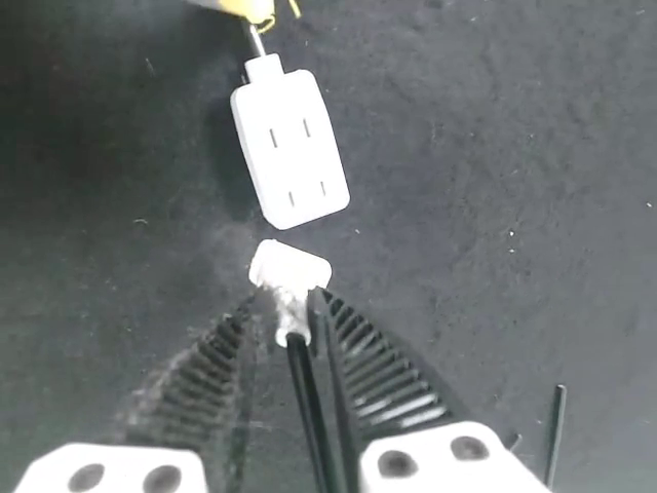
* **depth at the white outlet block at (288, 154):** 6.0in
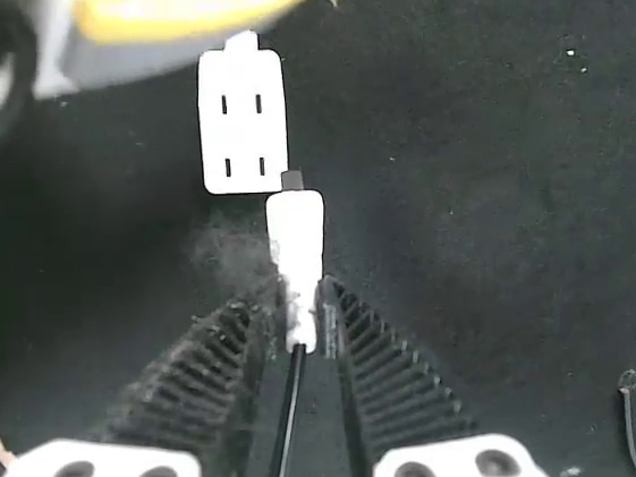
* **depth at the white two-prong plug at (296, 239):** 5.2in
